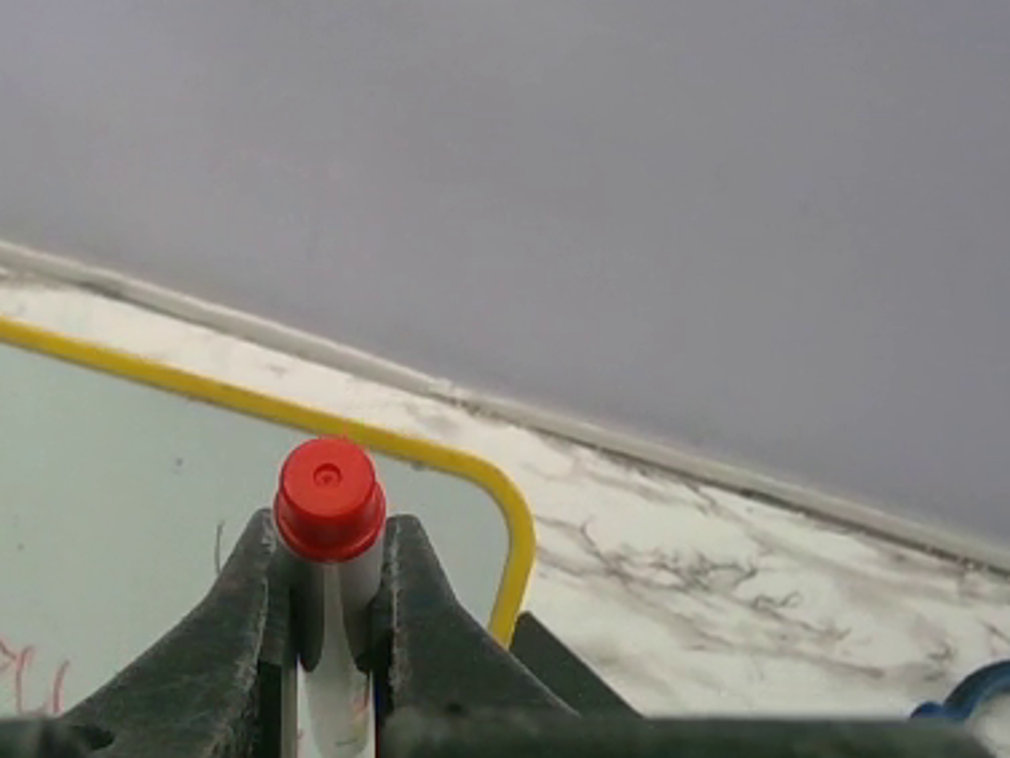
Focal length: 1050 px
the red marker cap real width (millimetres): 10
